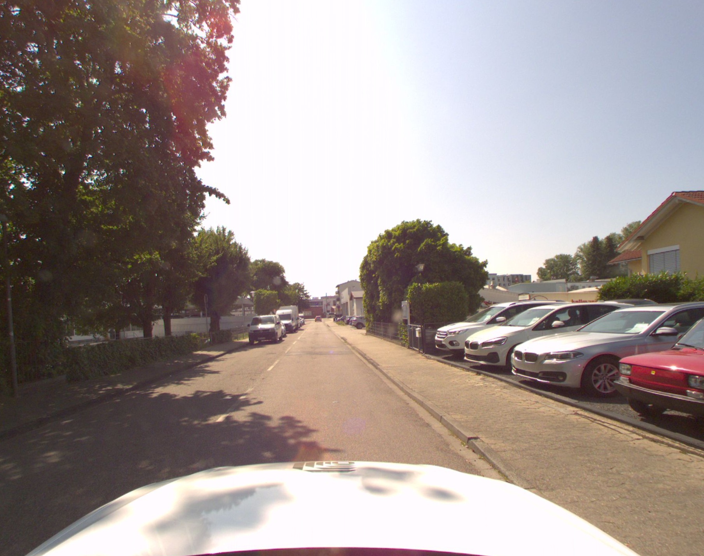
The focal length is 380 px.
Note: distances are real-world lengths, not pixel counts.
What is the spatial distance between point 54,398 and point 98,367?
3342mm

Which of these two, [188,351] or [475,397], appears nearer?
[475,397]

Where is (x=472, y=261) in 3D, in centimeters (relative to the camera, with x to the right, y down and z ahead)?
(582, -74, 1957)

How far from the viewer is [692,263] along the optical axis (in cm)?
2139

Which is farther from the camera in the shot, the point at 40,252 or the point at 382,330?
the point at 382,330

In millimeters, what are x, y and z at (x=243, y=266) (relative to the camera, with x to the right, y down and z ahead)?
(-7856, -774, 26680)

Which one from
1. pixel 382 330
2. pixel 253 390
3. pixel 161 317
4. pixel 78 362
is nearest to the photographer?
pixel 253 390

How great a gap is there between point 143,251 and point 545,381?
36.4 ft

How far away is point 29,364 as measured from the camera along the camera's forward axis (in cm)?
905

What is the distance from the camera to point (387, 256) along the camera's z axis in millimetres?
18964

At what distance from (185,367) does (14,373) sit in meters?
5.59

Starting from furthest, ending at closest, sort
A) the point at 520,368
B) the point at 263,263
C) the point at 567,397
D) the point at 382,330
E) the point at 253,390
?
1. the point at 263,263
2. the point at 382,330
3. the point at 253,390
4. the point at 520,368
5. the point at 567,397

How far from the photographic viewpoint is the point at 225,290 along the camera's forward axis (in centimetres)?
2472

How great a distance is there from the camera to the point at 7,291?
8202mm

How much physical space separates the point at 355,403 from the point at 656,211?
23.4 m

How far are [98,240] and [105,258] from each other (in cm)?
46

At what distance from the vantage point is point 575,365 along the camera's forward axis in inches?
252

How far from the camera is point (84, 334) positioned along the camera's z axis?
47.8 ft

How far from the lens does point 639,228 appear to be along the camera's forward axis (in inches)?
931

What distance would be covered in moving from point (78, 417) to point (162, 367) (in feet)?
23.2

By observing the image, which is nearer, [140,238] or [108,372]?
[140,238]

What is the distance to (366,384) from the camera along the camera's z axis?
8826mm

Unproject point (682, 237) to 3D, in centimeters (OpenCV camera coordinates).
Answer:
(1727, -195, 2200)
